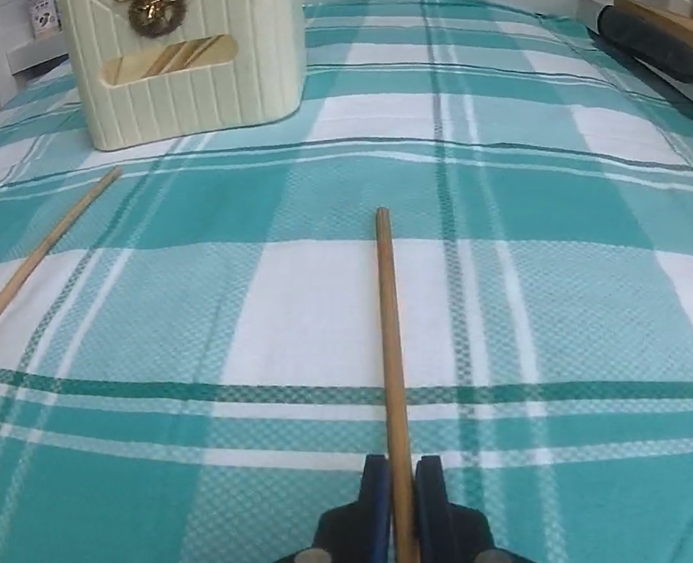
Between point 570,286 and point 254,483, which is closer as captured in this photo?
point 254,483

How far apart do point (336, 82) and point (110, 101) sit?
17.1 cm

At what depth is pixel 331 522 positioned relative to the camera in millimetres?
84

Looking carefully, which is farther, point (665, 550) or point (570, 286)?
point (570, 286)

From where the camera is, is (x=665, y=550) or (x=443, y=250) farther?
(x=443, y=250)

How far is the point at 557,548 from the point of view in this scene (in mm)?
97

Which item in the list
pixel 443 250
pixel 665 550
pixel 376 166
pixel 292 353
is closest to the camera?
pixel 665 550

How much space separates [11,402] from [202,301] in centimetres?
8.9

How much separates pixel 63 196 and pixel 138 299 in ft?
0.46

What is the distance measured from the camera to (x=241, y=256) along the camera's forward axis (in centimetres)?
19.3

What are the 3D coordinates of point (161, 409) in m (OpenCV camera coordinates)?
(-0.060, 0.039, 0.139)

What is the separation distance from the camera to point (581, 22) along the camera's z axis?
1.854ft

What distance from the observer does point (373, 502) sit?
89mm

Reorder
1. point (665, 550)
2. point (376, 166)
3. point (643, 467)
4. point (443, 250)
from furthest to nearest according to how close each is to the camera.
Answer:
point (376, 166)
point (443, 250)
point (643, 467)
point (665, 550)

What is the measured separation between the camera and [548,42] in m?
0.47

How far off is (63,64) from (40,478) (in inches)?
29.91

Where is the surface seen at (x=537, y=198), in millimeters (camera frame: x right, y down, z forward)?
(91, -43, 214)

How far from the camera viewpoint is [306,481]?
0.390 ft

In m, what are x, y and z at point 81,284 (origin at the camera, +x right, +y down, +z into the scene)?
(-0.121, -0.002, 0.189)

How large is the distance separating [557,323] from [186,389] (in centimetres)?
12.9

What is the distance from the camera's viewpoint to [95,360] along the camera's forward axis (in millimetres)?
156

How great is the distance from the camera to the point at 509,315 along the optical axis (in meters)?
0.16

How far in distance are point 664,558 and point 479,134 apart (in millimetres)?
242
